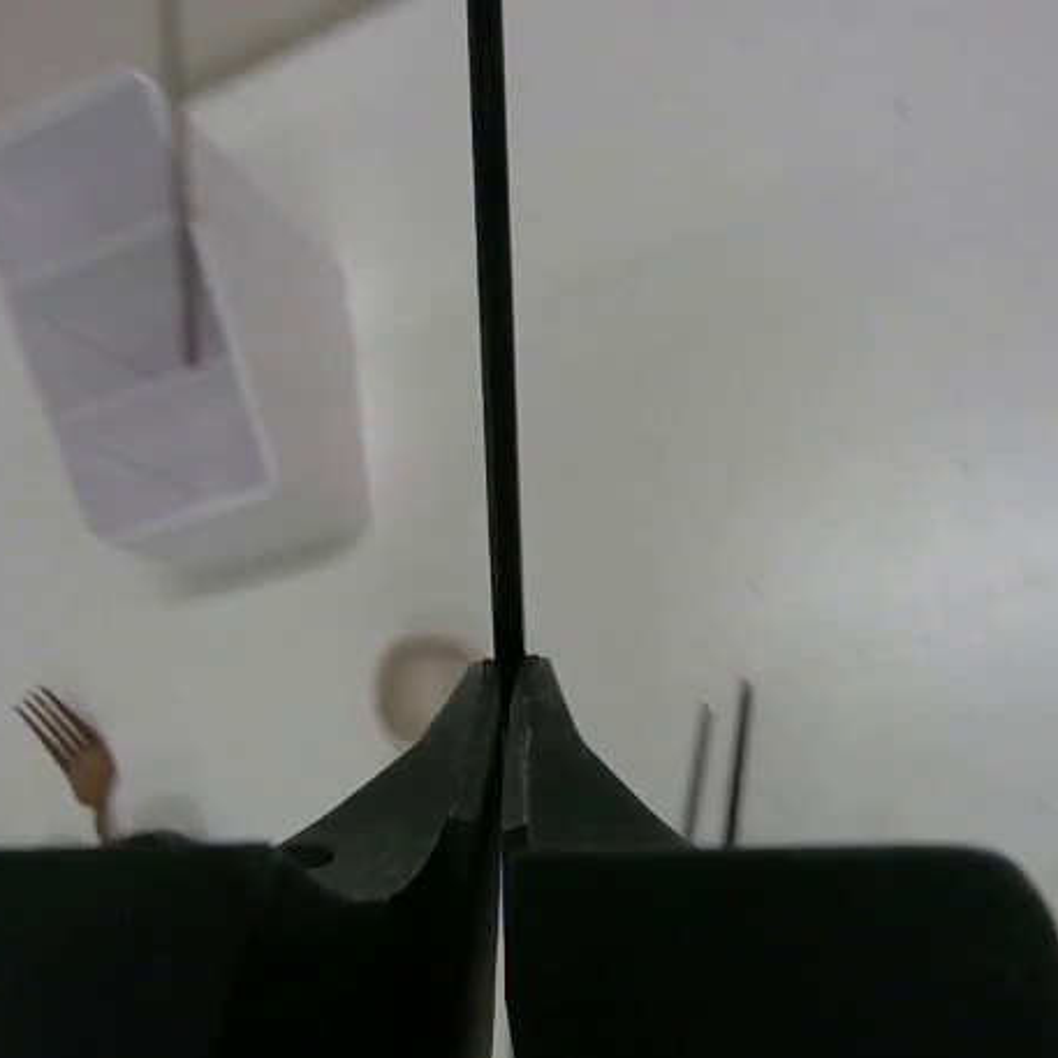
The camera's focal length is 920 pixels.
What distance is the organizer near (197, 394) from the camera at?
14.0 inches

